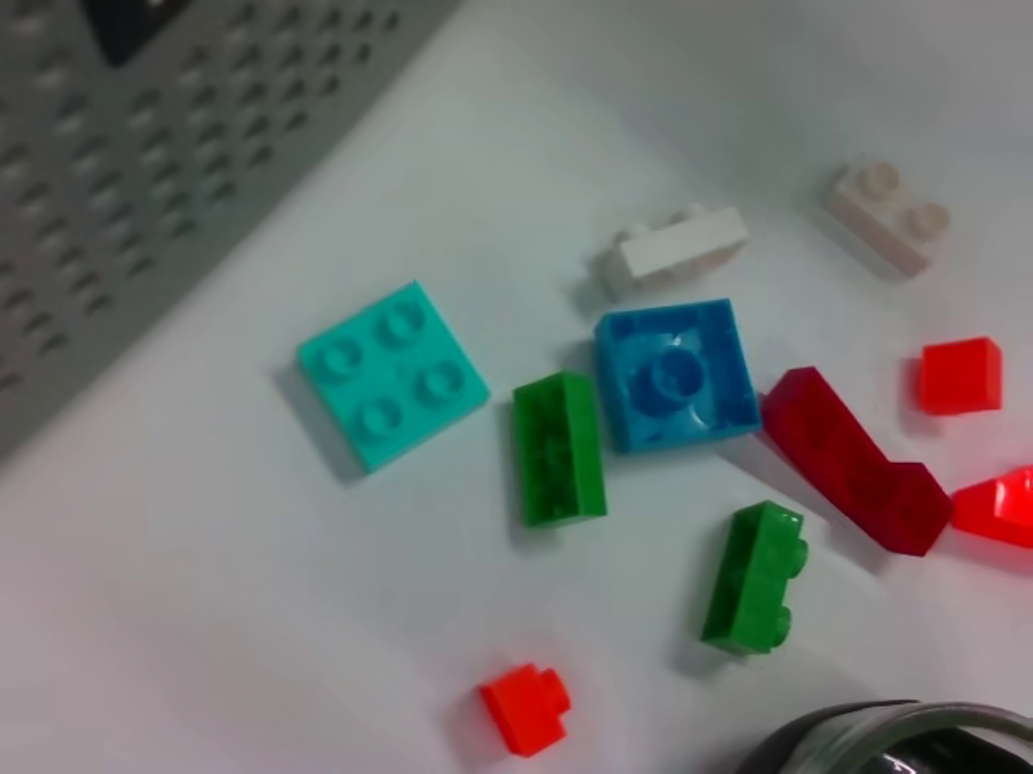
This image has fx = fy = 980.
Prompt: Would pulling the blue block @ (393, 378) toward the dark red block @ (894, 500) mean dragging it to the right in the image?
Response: yes

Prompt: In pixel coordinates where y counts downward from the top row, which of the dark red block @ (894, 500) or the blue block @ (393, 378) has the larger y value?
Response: the dark red block

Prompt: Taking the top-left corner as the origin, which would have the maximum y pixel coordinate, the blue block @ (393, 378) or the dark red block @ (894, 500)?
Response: the dark red block

